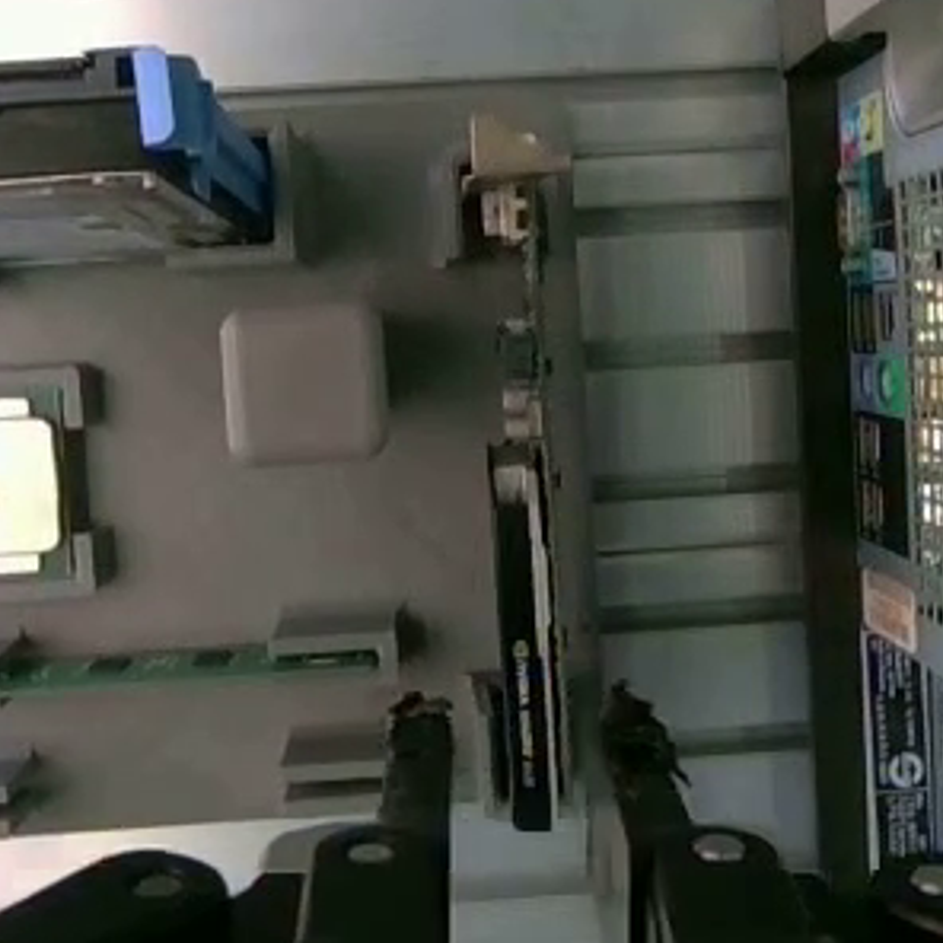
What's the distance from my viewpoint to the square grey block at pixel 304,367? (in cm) about 22.6 cm
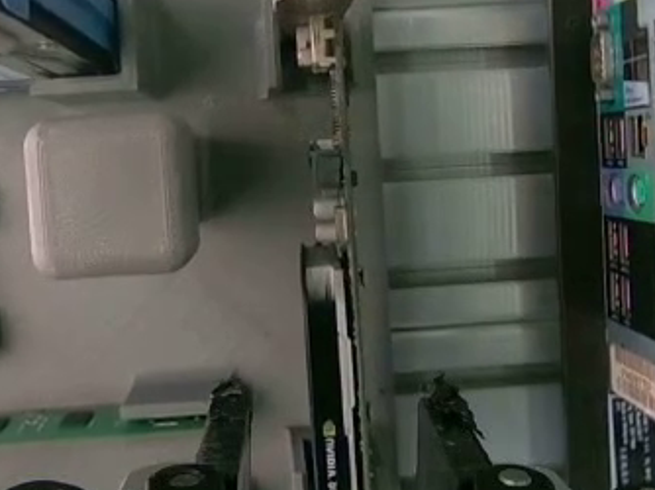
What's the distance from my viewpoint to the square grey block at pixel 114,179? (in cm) about 13.6 cm
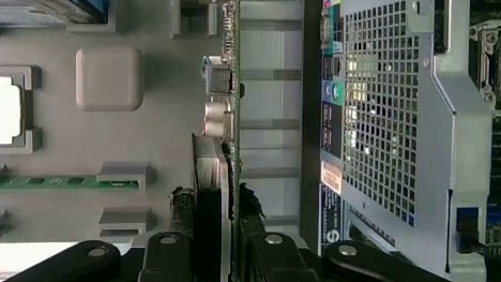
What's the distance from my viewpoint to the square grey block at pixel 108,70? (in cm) about 18.7 cm
